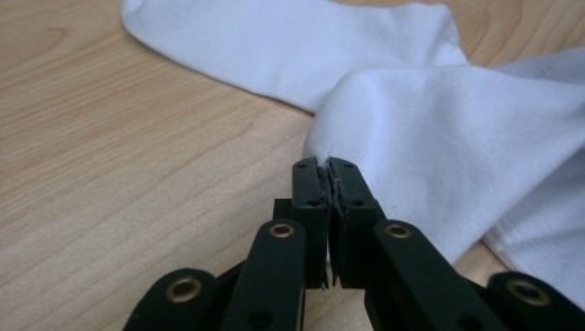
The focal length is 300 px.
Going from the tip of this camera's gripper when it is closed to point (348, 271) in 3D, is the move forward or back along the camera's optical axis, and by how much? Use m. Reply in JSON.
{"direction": "back", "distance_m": 0.034}

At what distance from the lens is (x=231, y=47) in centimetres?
15.1

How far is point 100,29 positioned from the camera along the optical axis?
146mm

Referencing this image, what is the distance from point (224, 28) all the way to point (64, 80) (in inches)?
3.07

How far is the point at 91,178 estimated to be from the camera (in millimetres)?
114

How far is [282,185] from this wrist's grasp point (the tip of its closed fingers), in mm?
18

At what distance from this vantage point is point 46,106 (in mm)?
124

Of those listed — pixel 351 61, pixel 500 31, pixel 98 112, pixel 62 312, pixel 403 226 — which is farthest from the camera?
pixel 500 31

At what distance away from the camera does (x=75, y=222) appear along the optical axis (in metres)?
0.106

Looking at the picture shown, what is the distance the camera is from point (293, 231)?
7.1 cm

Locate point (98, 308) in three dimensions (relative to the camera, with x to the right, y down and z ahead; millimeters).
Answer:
(-62, 46, 96)

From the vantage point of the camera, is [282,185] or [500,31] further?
[500,31]

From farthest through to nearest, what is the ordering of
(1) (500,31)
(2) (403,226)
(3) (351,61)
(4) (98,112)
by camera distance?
(1) (500,31) > (3) (351,61) > (4) (98,112) > (2) (403,226)

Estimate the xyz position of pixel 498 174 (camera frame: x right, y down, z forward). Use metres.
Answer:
(0.066, 0.003, 0.094)

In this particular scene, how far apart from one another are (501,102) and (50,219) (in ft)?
0.534

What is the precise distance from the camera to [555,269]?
4.04 inches

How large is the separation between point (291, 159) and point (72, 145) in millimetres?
89

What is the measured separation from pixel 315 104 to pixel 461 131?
2.53 inches

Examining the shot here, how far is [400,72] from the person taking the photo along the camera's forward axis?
115mm

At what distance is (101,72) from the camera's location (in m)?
0.136

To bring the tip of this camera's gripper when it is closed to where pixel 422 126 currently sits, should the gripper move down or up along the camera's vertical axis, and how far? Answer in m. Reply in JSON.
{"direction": "up", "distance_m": 0.021}

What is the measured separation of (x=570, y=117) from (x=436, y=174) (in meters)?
0.047

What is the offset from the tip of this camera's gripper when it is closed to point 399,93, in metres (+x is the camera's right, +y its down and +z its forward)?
(0.030, -0.034, 0.001)

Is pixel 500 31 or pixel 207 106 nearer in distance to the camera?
pixel 207 106

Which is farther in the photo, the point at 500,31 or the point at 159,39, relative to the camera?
the point at 500,31

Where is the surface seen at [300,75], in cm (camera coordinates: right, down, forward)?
(0.4, -4.4, 14.7)
